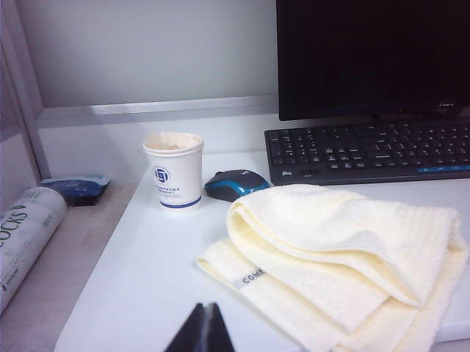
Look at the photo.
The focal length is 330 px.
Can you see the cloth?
Yes.
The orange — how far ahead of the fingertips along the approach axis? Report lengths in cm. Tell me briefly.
This image doesn't seem to have an orange in it.
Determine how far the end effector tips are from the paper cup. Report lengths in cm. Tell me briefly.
My estimate: 31.3 cm.
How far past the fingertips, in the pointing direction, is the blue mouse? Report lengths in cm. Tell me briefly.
I'd say 32.1 cm.
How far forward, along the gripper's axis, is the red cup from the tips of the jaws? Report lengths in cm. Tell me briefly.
I don't see any red cup in this image.
